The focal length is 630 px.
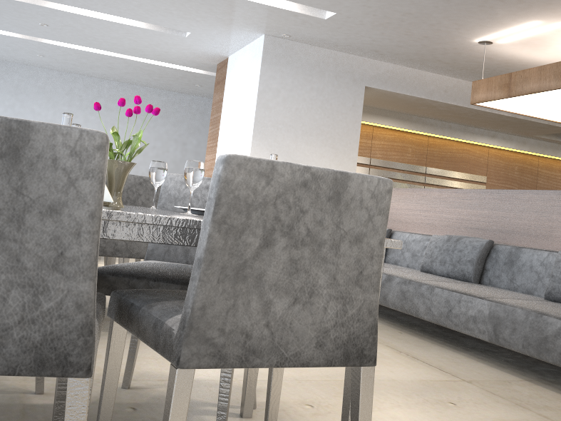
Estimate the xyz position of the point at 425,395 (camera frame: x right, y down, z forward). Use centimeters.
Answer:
(59, 75, 261)

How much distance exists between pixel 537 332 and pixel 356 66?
4.52m

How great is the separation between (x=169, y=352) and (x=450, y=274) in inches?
139

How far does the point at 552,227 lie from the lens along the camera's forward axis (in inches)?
157

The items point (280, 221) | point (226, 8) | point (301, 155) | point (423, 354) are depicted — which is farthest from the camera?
point (301, 155)

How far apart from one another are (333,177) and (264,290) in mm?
247

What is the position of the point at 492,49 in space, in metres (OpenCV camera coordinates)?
(2.10, -1.59, 6.09)

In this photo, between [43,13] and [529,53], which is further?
[43,13]

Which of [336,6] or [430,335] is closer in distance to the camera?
[430,335]

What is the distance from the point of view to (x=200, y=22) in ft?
20.8

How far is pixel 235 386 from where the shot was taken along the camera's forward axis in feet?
7.99

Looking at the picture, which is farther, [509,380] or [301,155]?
[301,155]

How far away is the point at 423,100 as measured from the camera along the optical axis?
7383 millimetres

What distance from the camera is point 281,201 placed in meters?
1.15

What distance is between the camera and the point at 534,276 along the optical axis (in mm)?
3853

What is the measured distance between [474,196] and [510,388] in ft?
6.88

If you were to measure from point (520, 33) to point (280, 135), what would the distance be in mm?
2548

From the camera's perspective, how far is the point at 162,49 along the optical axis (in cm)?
774

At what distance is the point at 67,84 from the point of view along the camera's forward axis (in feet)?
33.1

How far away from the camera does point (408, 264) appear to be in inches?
201

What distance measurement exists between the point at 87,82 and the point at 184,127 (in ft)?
5.70

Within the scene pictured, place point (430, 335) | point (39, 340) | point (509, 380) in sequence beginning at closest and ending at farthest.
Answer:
1. point (39, 340)
2. point (509, 380)
3. point (430, 335)

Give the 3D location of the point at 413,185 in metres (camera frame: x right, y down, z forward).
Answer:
(1.86, -0.34, 8.74)
